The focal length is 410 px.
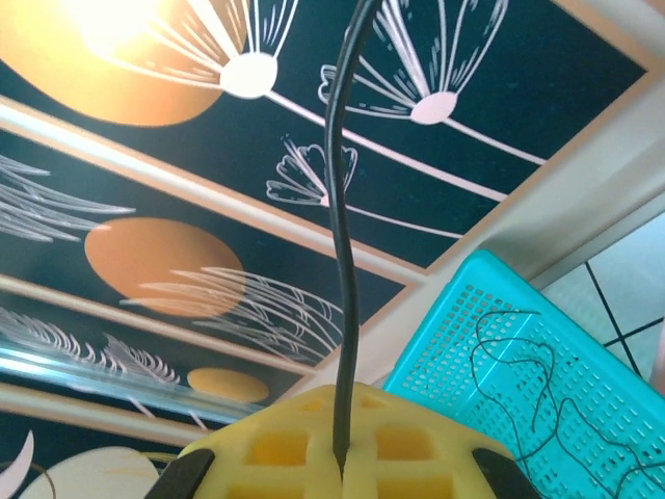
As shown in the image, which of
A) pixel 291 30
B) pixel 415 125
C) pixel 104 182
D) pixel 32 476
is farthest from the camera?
pixel 32 476

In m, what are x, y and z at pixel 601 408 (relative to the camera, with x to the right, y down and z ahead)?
(0.256, 0.147, 0.387)

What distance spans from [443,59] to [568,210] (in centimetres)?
23.6

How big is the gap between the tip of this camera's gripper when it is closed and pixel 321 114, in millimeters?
343

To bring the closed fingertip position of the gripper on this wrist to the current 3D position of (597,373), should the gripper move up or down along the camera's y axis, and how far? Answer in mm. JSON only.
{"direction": "down", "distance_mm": 84}

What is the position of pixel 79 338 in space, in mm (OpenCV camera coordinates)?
(-477, 159, 768)

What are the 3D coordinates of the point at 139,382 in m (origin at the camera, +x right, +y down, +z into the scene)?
(-0.417, 0.277, 0.882)

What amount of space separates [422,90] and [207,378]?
0.731 metres

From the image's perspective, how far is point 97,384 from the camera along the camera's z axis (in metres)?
0.856

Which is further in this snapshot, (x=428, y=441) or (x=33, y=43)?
(x=33, y=43)

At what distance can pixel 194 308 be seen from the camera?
26.06 inches

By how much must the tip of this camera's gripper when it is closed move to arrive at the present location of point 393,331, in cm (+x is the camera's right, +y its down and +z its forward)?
(9.8, 9.2, 58.0)

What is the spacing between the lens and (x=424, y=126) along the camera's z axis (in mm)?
394

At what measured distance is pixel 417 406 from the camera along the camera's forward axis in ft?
0.253

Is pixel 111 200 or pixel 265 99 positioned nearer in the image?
pixel 265 99

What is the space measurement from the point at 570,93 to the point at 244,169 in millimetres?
323

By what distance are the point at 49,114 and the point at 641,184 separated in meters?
0.613

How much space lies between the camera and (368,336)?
0.690 m

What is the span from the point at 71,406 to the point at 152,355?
0.209 metres

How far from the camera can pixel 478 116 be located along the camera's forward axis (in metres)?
0.384

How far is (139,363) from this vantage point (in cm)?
82.9

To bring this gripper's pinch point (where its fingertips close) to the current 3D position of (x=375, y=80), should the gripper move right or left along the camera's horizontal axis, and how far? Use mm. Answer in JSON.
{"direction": "right", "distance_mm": 37}

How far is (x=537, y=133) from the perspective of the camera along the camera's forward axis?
0.393 metres

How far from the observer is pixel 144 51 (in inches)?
14.01

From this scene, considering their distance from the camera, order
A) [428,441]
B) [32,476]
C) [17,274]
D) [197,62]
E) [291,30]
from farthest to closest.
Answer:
[32,476] > [17,274] > [197,62] > [291,30] > [428,441]

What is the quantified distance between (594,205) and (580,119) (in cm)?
11.9

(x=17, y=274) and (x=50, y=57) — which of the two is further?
(x=17, y=274)
